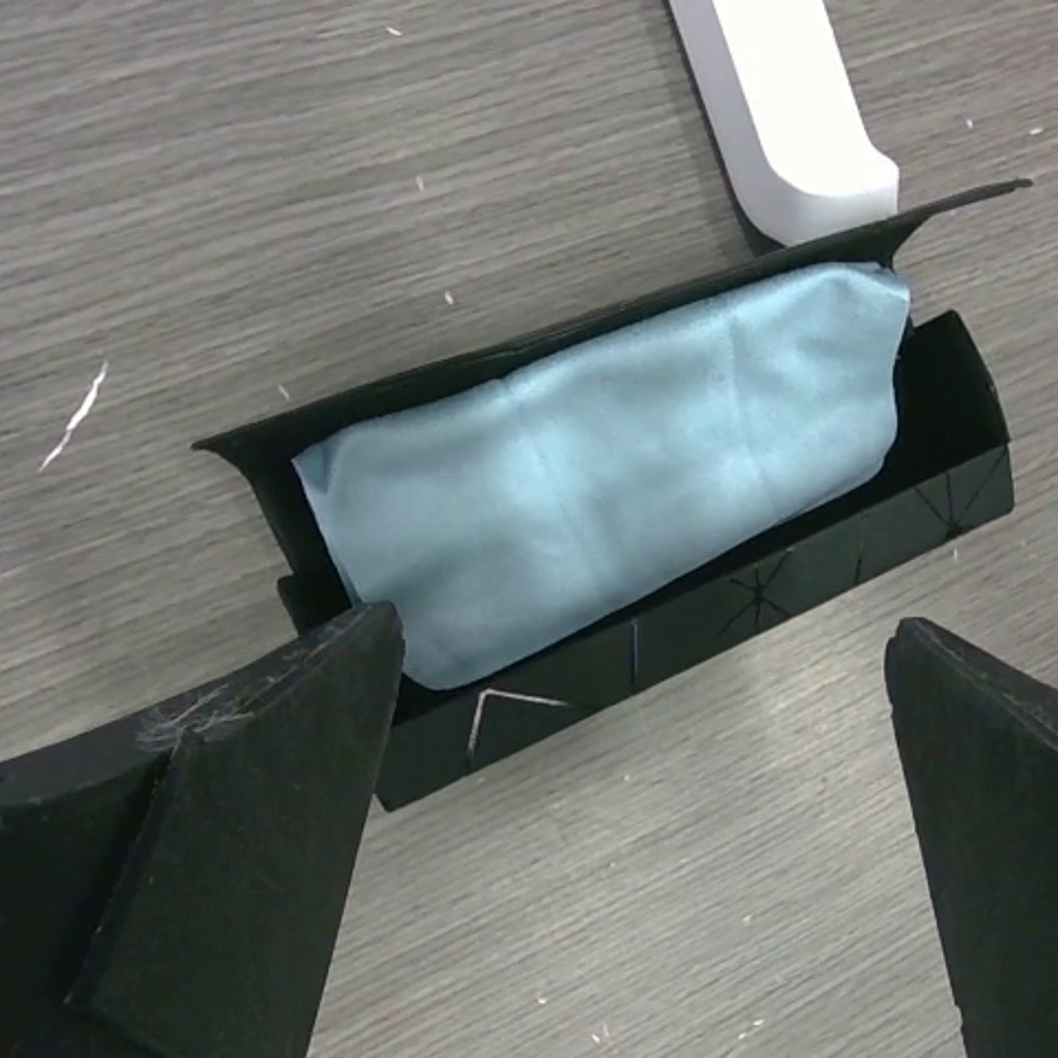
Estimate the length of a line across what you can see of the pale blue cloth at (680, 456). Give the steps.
Real size ≈ 13.8 cm
Opposite edges: (345, 578), (890, 381)
Size in the image = √((890 - 345)² + (578 - 381)²) = 580 px
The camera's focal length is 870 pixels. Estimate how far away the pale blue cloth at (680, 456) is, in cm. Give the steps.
Distance = focal length · real size / size in the image = 870 · 13.8 / 580 = 20.7 cm
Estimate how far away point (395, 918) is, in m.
0.20
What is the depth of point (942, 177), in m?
0.23
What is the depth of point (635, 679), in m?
0.18
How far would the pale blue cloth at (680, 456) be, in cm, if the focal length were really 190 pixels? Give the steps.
Distance = focal length · real size / size in the image = 190 · 13.8 / 580 = 4.5 cm
